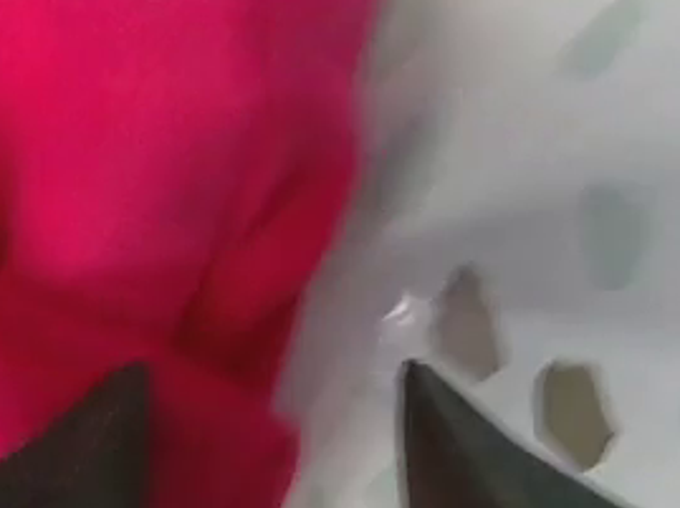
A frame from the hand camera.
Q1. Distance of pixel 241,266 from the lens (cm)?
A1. 15.9 centimeters

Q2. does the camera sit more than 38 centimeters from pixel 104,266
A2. No

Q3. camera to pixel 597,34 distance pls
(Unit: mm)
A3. 145 millimeters

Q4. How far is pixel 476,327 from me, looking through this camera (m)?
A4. 0.167 meters

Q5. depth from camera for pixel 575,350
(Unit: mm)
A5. 164 millimeters

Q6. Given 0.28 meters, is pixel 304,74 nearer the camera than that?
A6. Yes

